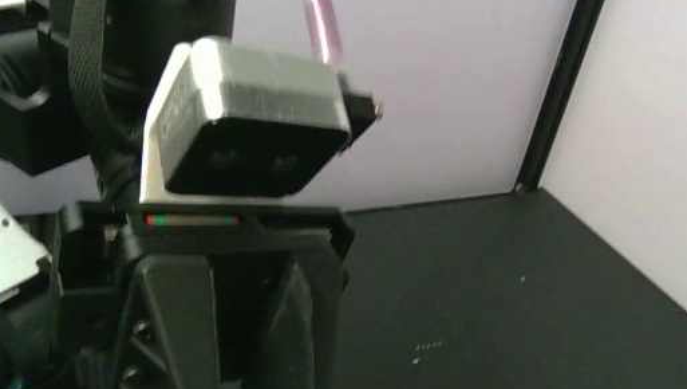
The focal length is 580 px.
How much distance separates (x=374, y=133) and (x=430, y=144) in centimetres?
10.5

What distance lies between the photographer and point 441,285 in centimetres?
72.3

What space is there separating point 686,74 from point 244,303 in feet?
2.446

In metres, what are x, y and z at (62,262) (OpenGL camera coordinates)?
(-0.083, -0.020, -0.175)

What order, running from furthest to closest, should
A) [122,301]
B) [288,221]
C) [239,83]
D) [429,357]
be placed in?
[429,357] → [288,221] → [122,301] → [239,83]

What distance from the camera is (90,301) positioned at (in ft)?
0.586

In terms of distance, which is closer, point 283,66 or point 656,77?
point 283,66

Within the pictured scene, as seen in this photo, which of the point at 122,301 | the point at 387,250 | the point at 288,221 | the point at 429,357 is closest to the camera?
the point at 122,301

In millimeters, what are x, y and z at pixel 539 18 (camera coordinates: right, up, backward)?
(292, 261, -858)

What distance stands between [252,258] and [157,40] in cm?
8.5

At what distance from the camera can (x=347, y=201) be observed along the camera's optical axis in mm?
898

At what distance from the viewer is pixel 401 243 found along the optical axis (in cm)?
78.8

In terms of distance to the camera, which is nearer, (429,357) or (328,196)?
(429,357)

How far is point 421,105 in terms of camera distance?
858 mm

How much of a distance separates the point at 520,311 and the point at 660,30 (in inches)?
16.79

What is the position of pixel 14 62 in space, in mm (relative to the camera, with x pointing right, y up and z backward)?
(-140, 56, -258)

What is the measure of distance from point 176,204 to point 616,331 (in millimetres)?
654

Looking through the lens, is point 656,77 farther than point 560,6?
No

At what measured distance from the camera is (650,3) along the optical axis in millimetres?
779

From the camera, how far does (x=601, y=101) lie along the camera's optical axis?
868 mm

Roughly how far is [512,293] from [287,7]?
0.449m

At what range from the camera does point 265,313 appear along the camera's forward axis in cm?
20.3

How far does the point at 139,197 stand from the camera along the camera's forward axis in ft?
0.609
